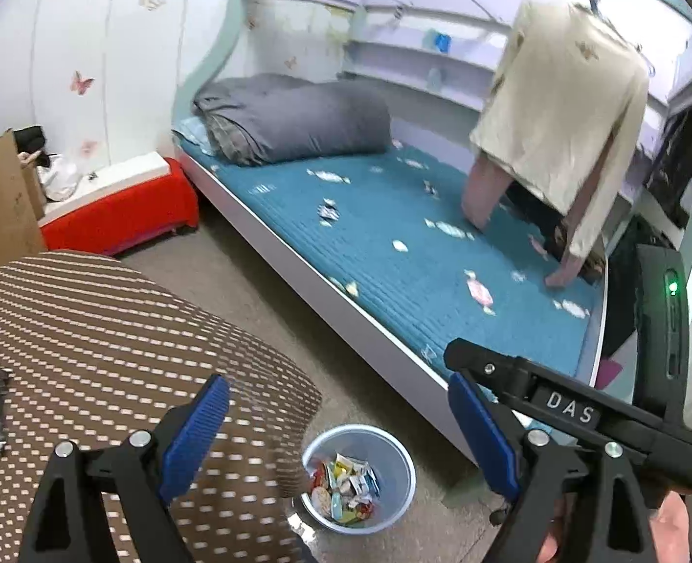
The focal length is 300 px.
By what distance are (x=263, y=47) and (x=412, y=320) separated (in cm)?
171.3

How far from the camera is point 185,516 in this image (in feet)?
0.367

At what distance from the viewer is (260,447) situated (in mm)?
157

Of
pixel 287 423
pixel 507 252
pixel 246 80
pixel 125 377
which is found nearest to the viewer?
pixel 125 377

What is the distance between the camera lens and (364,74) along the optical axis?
164.9 centimetres

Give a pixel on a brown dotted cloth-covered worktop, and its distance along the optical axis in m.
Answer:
(105, 319), 0.192 m

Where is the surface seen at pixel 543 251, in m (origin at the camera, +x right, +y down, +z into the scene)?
(0.801, -0.128, 1.029)

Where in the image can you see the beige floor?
(384, 545)

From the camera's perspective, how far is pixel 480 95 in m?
1.237

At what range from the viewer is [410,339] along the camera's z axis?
24.24 inches

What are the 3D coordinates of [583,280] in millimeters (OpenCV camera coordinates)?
(973, -17, 946)

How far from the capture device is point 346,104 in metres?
1.245

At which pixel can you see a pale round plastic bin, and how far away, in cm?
(401, 471), 57.6 cm

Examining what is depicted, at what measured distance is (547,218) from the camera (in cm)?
110.8

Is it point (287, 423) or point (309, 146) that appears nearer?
point (287, 423)

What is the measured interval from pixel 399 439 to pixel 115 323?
0.887 m

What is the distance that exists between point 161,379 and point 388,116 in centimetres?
157.1

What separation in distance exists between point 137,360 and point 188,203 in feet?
4.437

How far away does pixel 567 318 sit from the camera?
736mm
